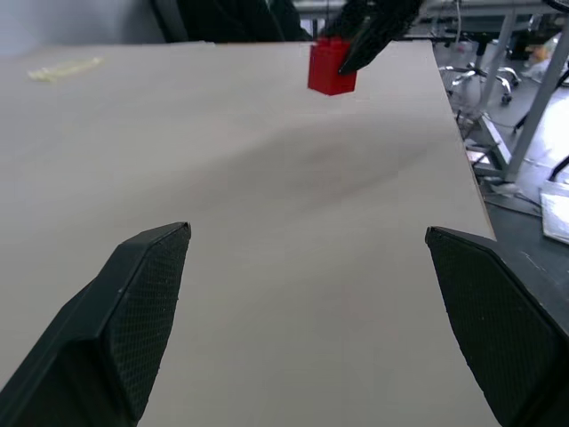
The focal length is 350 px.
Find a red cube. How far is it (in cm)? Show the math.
Location: (332, 66)
Endpoints: (331, 95), (334, 38)
Size in pixels = √((334 - 331)² + (95 - 38)²) = 57 px
True size ≈ 5.1 cm
Depth = focal length · true size / size in pixels = 350 · 5.1 / 57 = 31.3 cm
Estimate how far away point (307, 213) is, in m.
0.249
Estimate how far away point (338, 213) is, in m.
0.246
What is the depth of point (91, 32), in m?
0.854
